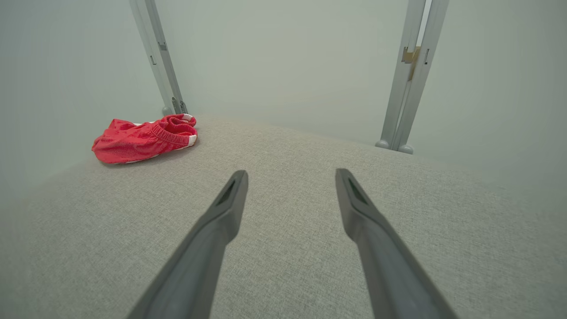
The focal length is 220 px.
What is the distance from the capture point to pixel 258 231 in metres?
0.24

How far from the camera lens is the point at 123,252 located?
0.774ft

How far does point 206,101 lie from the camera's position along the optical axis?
1023 mm

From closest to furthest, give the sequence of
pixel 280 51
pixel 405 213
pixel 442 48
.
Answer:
pixel 405 213 < pixel 442 48 < pixel 280 51

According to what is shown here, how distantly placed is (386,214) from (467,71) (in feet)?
1.54

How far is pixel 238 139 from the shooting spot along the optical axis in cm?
43.1

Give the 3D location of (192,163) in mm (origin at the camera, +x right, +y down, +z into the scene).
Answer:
(-149, 8, 365)

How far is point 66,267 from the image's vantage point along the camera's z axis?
230 mm

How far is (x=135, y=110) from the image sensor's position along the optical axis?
0.90 metres

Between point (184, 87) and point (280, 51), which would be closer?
point (280, 51)

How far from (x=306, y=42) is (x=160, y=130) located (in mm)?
506

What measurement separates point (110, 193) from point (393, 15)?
686mm

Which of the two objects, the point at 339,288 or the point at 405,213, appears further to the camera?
the point at 405,213

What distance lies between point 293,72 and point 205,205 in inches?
22.74

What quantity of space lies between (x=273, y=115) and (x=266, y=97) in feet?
0.24

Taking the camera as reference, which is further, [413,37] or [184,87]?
[184,87]

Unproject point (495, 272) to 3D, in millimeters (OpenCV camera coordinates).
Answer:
(198, 105, 191)

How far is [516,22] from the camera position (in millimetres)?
404

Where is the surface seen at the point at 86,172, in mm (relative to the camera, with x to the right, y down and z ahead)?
(-350, 24, 379)

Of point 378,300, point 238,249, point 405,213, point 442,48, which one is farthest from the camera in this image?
point 442,48

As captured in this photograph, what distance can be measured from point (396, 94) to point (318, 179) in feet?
1.44

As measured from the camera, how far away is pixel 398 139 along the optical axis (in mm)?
651

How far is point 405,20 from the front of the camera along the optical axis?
504 millimetres
